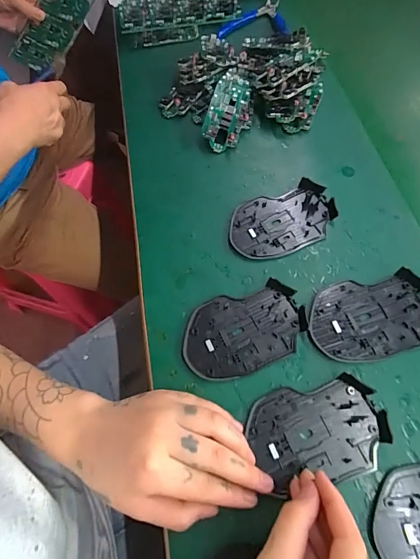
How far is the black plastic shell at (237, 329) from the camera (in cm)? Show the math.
Opposite edges: (182, 353), (305, 310)
Actual span across the line of sight: about 12.1 cm
Span in pixels = sqrt((305 - 182)^2 + (353 - 310)^2) = 130 px
Focal length: about 340 px
Distance from the camera = focal length * actual span / span in pixels = 340 * 12.1 / 130 = 31.6 cm
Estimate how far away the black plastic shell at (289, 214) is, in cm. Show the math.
Opposite edges: (229, 243), (334, 199)
Actual span across the line of sight: about 12.4 cm
Span in pixels = sqrt((334 - 229)^2 + (243 - 199)^2) = 114 px
Distance from the camera = focal length * actual span / span in pixels = 340 * 12.4 / 114 = 37.0 cm
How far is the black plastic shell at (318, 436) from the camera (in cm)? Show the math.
Opposite edges: (252, 452), (385, 412)
Actual span across the line of sight: about 11.2 cm
Span in pixels = sqrt((385 - 252)^2 + (452 - 412)^2) = 139 px
Distance from the camera = focal length * actual span / span in pixels = 340 * 11.2 / 139 = 27.4 cm
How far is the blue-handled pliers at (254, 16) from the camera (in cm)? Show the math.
Opposite edges: (216, 32), (286, 26)
Actual span across the line of sight: about 11.2 cm
Span in pixels = sqrt((286 - 216)^2 + (32 - 26)^2) = 70 px
Distance from the camera = focal length * actual span / span in pixels = 340 * 11.2 / 70 = 54.4 cm
